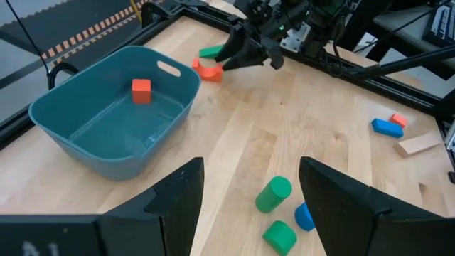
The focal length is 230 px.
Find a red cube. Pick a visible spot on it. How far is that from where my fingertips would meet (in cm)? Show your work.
Where the fingertips would meet: pixel (250, 170), depth ~ 11.0 cm
Red cube: pixel (141, 90), depth ~ 38.5 cm
Ahead = object depth - fingertip depth = 38.5 - 11.0 = 27.5 cm
Right of the fingertips ~ -15.8 cm
Down from the fingertips ~ -8.5 cm
Straight-line distance = sqrt(ahead**2 + right**2 + down**2) = sqrt(27.5**2 + (-15.8)**2 + (-8.5)**2) = 32.8 cm
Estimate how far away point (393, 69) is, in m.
0.54
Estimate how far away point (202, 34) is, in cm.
59.2
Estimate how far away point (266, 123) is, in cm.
44.3
